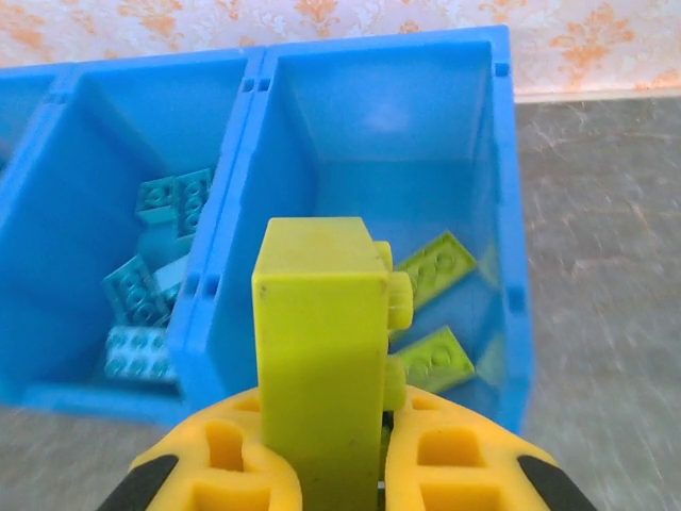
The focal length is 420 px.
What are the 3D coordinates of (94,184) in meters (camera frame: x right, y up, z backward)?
(-0.190, 0.051, -0.313)

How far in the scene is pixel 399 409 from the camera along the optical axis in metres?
0.077

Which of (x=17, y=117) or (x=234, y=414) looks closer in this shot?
(x=234, y=414)

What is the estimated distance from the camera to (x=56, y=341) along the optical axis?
284 mm

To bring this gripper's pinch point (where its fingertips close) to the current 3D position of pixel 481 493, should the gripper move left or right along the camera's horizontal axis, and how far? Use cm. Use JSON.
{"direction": "right", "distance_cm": 1.8}

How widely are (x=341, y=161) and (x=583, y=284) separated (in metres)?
0.208

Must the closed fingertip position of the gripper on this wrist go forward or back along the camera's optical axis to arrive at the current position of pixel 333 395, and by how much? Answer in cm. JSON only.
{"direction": "back", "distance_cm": 2.7}

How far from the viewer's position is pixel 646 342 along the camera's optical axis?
26.0cm

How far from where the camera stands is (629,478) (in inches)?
9.15

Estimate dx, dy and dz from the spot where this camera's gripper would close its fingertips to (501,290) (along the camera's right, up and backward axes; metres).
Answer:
(0.068, 0.019, -0.086)

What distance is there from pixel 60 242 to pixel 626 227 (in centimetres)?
39.9

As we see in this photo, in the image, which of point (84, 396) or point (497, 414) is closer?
point (497, 414)

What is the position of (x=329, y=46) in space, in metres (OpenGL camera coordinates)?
(-0.010, 0.131, -0.265)

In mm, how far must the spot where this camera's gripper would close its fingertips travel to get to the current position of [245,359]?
151

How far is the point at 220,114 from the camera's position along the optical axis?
319mm

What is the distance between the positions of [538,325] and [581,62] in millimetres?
229

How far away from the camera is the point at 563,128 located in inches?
13.38

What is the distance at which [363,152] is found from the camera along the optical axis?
0.344m

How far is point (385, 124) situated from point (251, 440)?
27.8 cm

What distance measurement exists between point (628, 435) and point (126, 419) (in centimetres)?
33.0

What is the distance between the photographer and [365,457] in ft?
0.229

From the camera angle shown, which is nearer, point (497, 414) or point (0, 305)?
point (497, 414)

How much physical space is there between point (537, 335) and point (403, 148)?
17.1 cm

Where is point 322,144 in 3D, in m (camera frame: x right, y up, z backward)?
(-0.018, 0.088, -0.339)

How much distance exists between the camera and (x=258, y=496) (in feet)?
0.187

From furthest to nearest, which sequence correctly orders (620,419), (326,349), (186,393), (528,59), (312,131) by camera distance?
(528,59) → (312,131) → (620,419) → (186,393) → (326,349)

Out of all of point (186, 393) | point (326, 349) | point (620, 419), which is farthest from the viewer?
point (620, 419)
